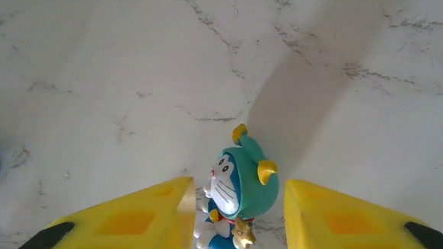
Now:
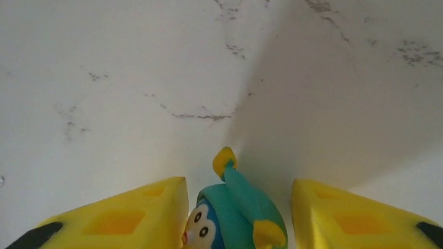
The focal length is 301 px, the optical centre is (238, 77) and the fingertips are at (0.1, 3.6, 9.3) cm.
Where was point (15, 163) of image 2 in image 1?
[79, 161]
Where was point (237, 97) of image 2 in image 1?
[239, 104]
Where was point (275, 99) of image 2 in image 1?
[266, 105]
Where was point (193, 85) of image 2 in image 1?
[210, 98]
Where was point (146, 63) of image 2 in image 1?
[177, 84]
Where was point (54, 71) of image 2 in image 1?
[112, 92]
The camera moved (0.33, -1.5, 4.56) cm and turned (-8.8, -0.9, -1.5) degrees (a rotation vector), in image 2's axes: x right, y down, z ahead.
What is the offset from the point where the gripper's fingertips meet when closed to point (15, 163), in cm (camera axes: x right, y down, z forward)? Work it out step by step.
Match in image 1: (79, 161)
Lens distortion: small
Without the rotation = (79, 161) rotated by (8.8, 0.9, 1.5) degrees = (88, 108)
Parallax in x = 88 - 15 = 73 px
Pixels from centre = 88 - 238 = -150 px
Depth = (focal length * move right - pixels from centre * move ahead) / parallax = (301 * 0.33 - (-150) * 4.56) / 73 = (99.33 - (-684)) / 73 = 783.33 / 73 = 10.7 cm
Right of the camera = (x - centre x) * depth / focal length = (15 - 238) * 10.7 / 301 = -7.9 cm
Down from the camera = (y - centre y) * depth / focal length = (163 - 77) * 10.7 / 301 = 3.1 cm
From the fingertips = (right, down, depth) - fingertips = (-7.9, 3.1, 10.7) - (0.1, 3.6, 9.3) = (-8.0, -0.5, 1.4) cm
Would closing now pinch that exact spot? no
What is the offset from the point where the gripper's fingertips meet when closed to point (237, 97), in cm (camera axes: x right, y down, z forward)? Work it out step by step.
Match in image 1: (239, 104)
Lens distortion: small
Without the rotation = (239, 104) rotated by (8.8, 0.9, 1.5) degrees = (244, 58)
Parallax in y = 58 - 97 = -39 px
Pixels from centre = 58 - 77 = -19 px
Depth = (focal length * move down - pixels from centre * move ahead) / parallax = (301 * (-1.5) - (-19) * 4.56) / (-39) = (-451.5 - (-86.64)) / (-39) = -364.86 / (-39) = 9.4 cm
Right of the camera = (x - centre x) * depth / focal length = (237 - 238) * 9.4 / 301 = 0.0 cm
Down from the camera = (y - centre y) * depth / focal length = (97 - 77) * 9.4 / 301 = 0.6 cm
From the fingertips = (right, down, depth) - fingertips = (0.0, 0.6, 9.4) - (0.1, 3.6, 9.3) = (-0.1, -3.0, 0.1) cm
Would closing now pinch that exact spot? no
